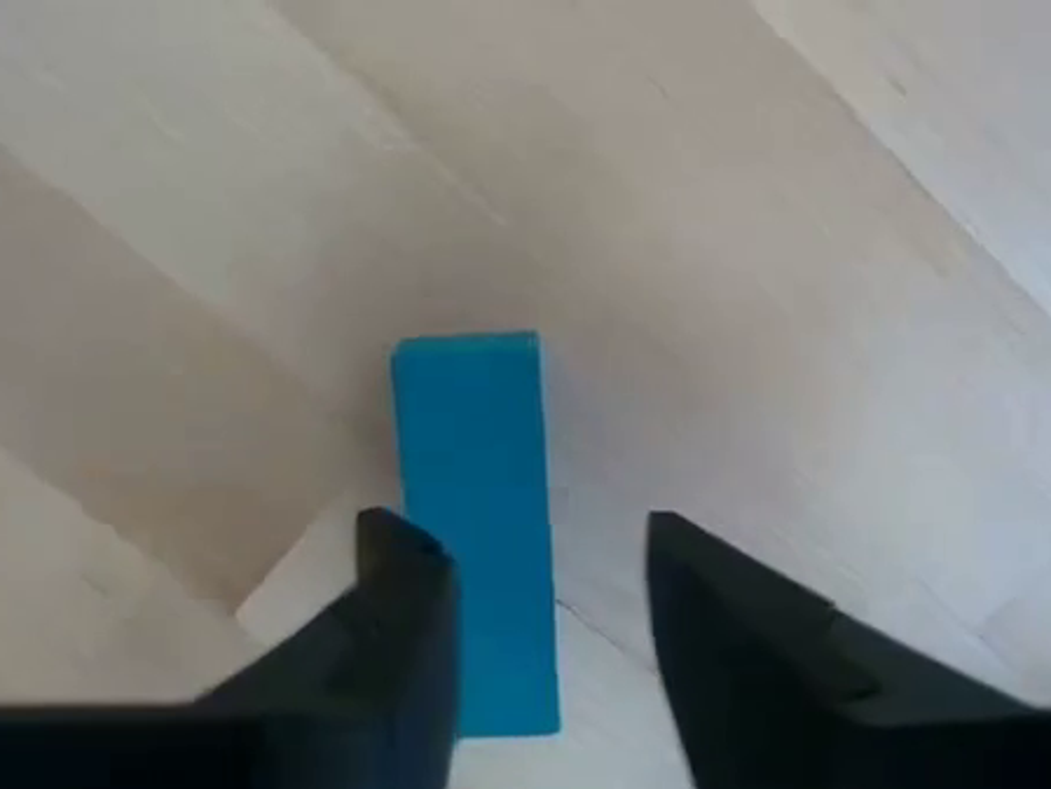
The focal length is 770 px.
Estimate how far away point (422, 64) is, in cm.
12.3
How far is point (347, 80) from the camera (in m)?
0.124
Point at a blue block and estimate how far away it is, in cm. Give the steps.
Position in the image: (471, 422)
Edges: (464, 335), (488, 735)
Size in the image = √((488 - 464)² + (735 - 335)²) = 401 px
Physical size ≈ 5.6 cm
Depth = focal length · physical size / size in the image = 770 · 5.6 / 401 = 10.8 cm
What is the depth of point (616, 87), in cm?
12.2
